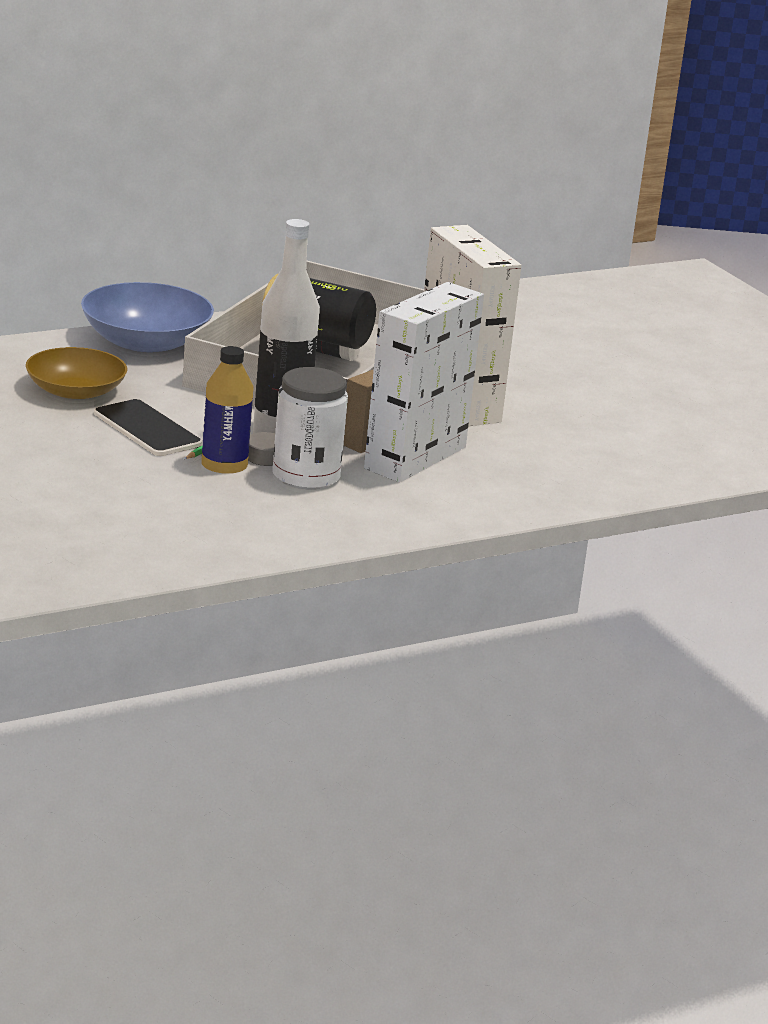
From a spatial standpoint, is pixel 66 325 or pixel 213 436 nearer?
pixel 213 436

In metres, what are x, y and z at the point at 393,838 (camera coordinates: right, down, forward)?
(0.015, 0.524, 3.775)

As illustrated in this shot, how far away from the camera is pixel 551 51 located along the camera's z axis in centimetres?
392.3

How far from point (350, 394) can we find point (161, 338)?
0.35 metres

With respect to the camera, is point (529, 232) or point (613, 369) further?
point (529, 232)

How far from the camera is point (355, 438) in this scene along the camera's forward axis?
10.339 feet

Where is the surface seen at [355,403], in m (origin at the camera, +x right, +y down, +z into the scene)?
(-0.038, -0.144, 3.133)

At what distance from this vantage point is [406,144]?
12.676 feet

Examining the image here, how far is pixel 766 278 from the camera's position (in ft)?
20.72

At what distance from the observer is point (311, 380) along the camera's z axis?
3.01m

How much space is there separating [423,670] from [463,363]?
1.25 m

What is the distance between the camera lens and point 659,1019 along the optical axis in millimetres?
3422

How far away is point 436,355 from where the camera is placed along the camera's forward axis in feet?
10.01

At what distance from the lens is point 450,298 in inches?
121.09

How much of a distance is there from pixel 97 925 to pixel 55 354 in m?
0.86

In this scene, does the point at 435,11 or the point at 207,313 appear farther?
the point at 435,11

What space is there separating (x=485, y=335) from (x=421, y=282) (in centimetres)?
80.6
